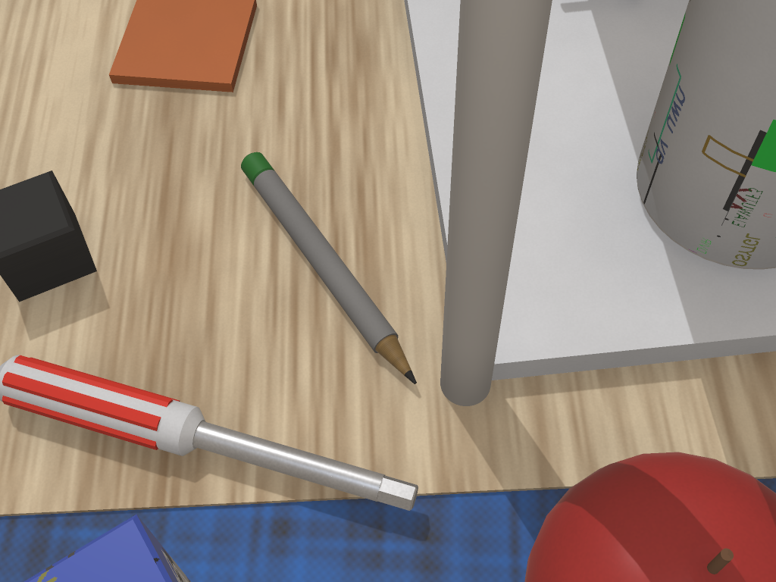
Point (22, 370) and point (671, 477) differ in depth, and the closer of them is point (671, 477).
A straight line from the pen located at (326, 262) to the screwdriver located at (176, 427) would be 3 inches long.
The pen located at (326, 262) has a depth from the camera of 12 inches.
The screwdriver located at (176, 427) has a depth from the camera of 11 inches.
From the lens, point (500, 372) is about 11 inches away.
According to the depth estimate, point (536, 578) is 9 inches from the camera.
